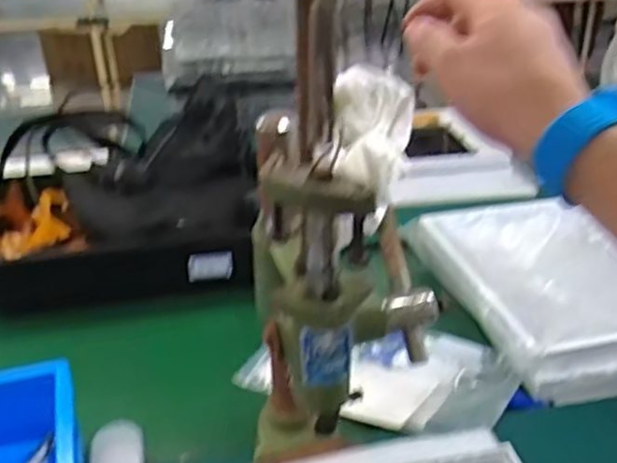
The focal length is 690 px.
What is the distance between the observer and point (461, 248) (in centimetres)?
88.1

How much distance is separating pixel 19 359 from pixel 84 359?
0.08 metres

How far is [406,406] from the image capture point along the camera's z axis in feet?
2.21

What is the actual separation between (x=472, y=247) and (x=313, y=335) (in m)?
0.49

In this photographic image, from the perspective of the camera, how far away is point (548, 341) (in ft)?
2.43

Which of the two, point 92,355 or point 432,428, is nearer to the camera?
point 432,428

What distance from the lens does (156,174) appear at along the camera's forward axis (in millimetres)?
919

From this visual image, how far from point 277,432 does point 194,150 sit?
0.47m

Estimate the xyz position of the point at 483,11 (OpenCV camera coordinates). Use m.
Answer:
(0.090, -0.112, 0.360)

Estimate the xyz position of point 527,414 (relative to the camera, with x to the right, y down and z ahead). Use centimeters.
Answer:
(22.3, 18.6, 68.0)

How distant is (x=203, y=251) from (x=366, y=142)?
394mm

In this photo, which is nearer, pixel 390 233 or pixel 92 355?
pixel 390 233

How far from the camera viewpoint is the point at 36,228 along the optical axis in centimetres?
94.7

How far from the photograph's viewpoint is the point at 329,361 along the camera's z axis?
0.46 m

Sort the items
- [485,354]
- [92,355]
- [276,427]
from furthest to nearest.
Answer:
[92,355] → [485,354] → [276,427]

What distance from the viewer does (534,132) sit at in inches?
12.98

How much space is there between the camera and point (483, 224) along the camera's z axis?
917 millimetres

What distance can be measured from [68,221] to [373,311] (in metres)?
0.62

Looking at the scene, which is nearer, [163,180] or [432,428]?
[432,428]

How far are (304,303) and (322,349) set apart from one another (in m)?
0.04

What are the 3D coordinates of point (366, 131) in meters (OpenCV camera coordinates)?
(0.045, -0.074, 0.526)

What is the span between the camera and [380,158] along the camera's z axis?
506 mm

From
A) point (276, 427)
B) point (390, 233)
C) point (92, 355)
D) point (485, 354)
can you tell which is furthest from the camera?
point (92, 355)
